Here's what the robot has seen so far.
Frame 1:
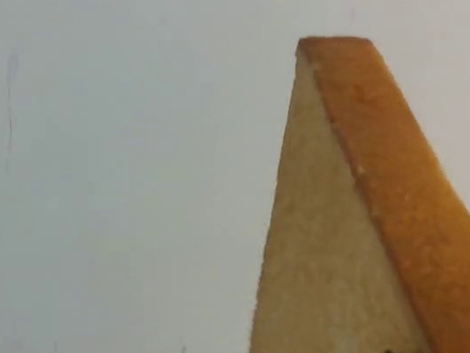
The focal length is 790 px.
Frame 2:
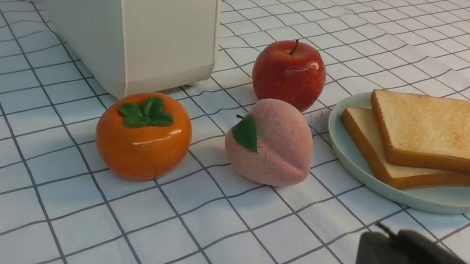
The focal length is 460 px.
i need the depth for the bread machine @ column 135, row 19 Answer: Roughly 44.2 cm
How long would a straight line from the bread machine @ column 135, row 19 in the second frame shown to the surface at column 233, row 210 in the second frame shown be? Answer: Roughly 20.4 cm
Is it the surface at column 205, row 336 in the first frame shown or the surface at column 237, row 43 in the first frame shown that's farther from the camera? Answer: The surface at column 205, row 336 in the first frame shown
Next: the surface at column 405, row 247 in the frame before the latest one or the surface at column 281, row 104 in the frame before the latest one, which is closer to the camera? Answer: The surface at column 405, row 247 in the frame before the latest one
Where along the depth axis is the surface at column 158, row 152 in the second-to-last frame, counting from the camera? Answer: Roughly 47.2 cm
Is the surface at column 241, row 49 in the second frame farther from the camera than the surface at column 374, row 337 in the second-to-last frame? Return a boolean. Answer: True
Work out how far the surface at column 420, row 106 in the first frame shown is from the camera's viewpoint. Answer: Roughly 52.2 cm
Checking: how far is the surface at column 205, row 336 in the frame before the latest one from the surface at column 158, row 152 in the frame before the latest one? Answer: Roughly 15.5 cm
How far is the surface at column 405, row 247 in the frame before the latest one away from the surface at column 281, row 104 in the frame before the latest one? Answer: Roughly 36.3 cm
